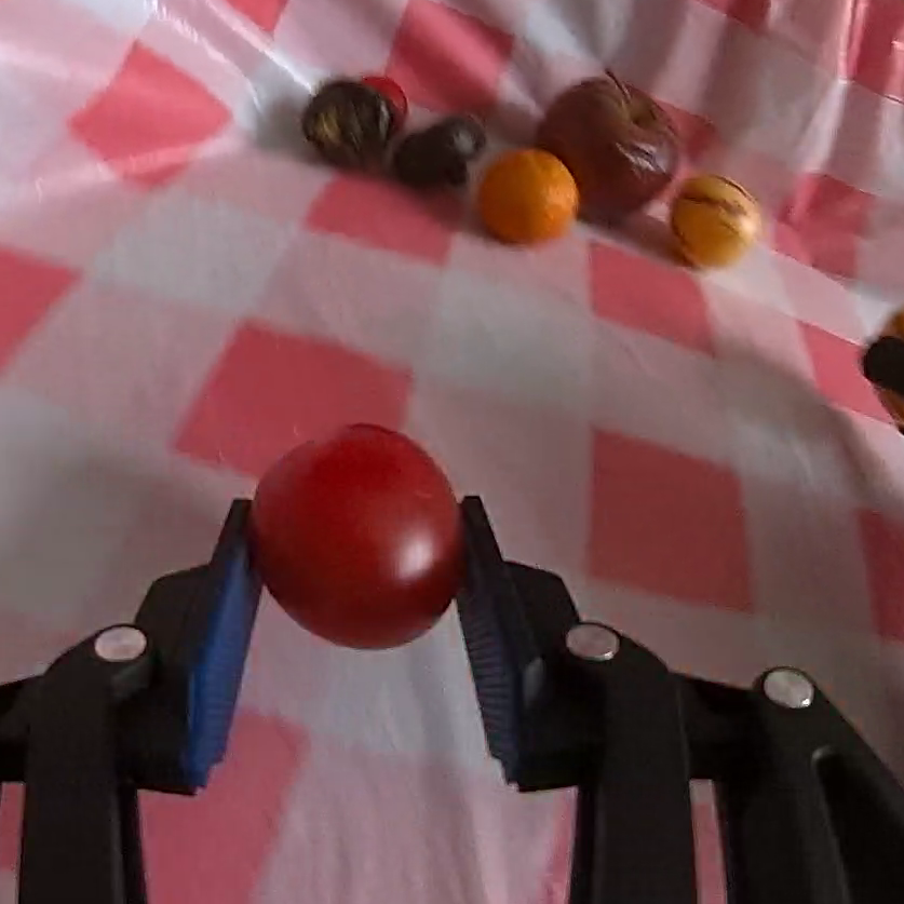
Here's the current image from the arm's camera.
If they were matching objects, which would take up more pixels in this wrist-camera shot, the wrinkled dark red apple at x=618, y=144 or the red tomato at x=353, y=520?
The red tomato.

If the centre marker had to be moved to sit on the wrinkled dark red apple, should the marker go right or left?
Right.

Hit the wrinkled dark red apple sideways toward the nearest side edge of the frame. Which way is that, left or right?
Right.

